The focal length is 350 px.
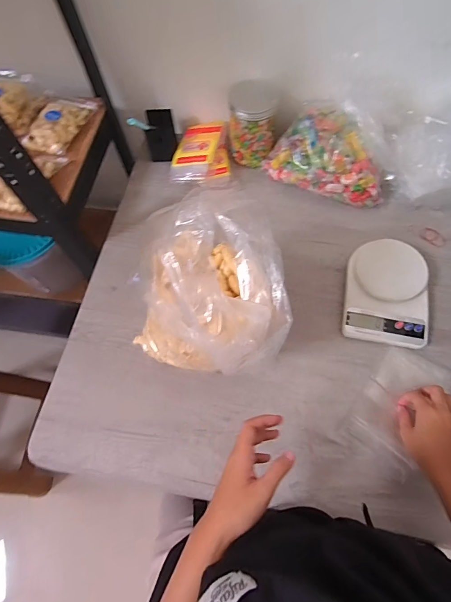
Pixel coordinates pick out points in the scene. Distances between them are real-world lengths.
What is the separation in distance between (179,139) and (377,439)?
69.8 cm

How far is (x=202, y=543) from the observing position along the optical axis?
328 mm

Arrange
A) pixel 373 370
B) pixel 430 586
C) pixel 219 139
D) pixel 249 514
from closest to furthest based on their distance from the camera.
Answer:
pixel 430 586, pixel 249 514, pixel 373 370, pixel 219 139

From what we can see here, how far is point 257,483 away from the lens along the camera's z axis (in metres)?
0.349

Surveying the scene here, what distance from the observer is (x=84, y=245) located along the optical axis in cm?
67.0

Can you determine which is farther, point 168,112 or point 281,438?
point 168,112

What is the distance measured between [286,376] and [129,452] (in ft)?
0.846

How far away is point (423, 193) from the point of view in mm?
615

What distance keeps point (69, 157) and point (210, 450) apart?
0.558m

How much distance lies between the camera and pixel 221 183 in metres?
0.706

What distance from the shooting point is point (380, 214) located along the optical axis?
68.3 cm

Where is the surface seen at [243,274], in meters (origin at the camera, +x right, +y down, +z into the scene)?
(0.022, -0.032, 0.423)

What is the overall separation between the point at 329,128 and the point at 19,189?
519 mm

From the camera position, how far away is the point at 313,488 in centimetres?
48.6

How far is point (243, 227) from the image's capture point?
407mm

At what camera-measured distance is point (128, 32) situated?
633mm

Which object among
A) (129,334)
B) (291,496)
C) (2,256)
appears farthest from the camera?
(2,256)

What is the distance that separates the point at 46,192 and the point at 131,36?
1.110 feet

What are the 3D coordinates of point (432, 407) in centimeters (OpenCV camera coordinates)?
(26.9, 13.8, 45.1)

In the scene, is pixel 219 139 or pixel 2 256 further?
pixel 2 256

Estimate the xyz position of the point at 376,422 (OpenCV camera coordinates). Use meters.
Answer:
(0.216, 0.175, 0.499)

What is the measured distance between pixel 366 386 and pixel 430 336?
0.142 metres
